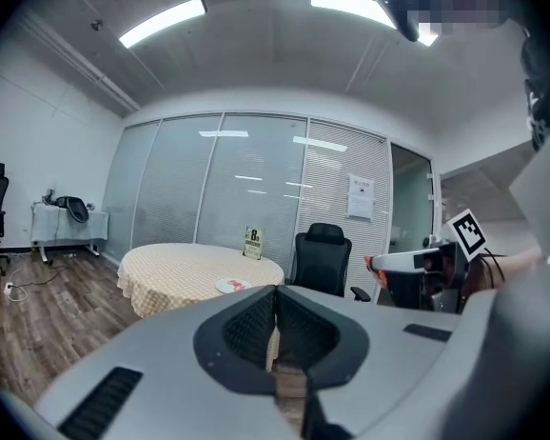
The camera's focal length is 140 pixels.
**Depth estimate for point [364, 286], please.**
about 1.436 metres

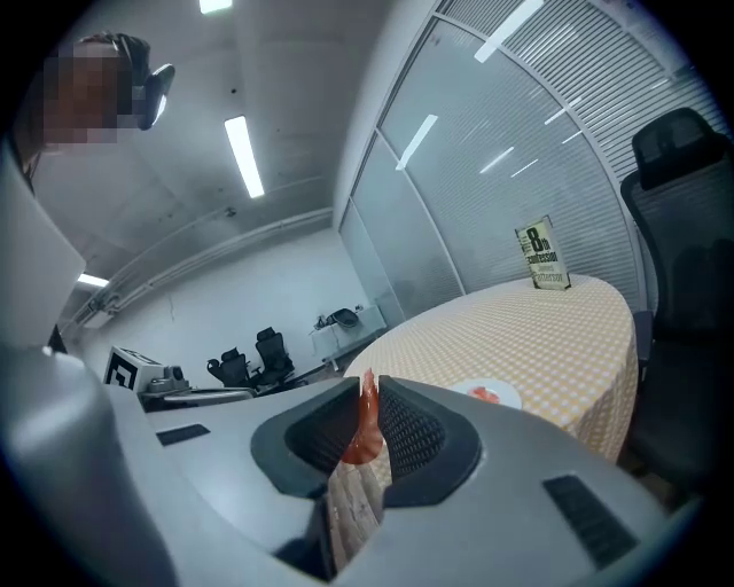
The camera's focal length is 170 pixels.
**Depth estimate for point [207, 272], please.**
about 2.643 metres

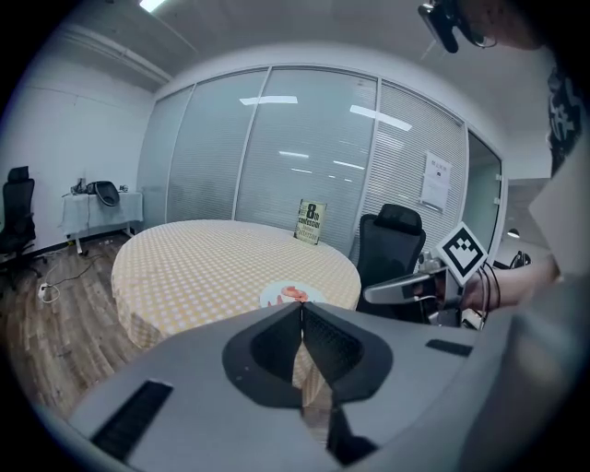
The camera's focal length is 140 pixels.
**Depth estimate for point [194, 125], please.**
about 1.142 metres

